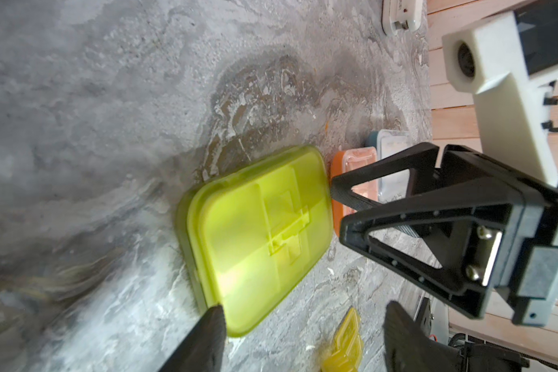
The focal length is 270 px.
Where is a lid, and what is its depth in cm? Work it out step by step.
Pixel: (258, 216)
Opposite edges: (238, 171), (289, 291)
Apparent span = √((289 - 238)² + (291 - 171)²) = 130 px
Real span ≈ 6.8 cm
Depth = focal length × real span / apparent span = 270 × 6.8 / 130 = 14.1 cm
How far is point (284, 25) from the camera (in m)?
0.176
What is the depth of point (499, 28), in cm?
12.4
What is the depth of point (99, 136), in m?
0.096
